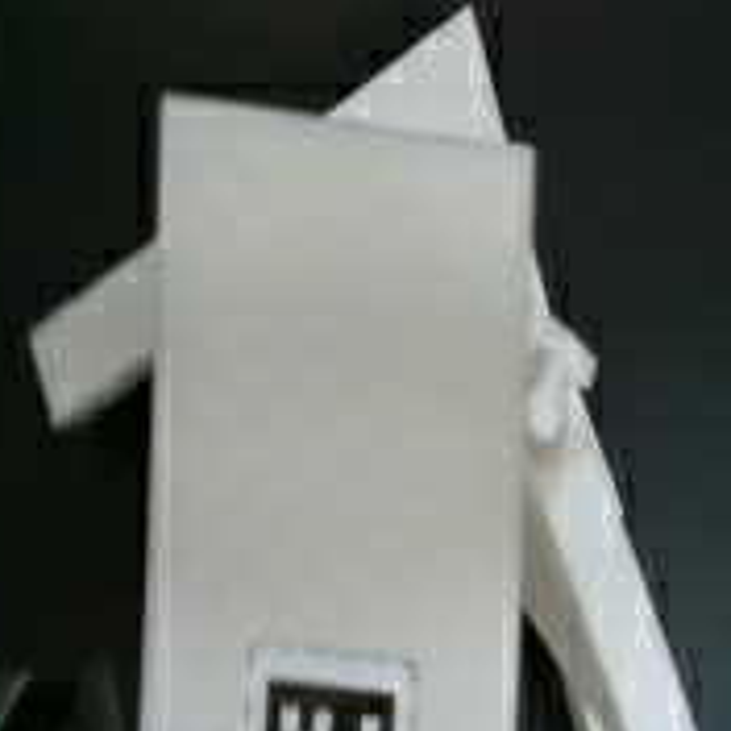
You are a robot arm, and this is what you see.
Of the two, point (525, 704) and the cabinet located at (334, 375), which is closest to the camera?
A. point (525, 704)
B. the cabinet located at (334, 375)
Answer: B
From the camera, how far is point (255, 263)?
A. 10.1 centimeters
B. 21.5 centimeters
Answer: A
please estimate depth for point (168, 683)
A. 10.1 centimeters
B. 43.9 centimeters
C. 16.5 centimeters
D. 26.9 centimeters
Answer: A
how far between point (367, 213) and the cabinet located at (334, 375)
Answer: 1.5 centimeters.
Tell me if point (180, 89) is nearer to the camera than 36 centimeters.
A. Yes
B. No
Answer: A
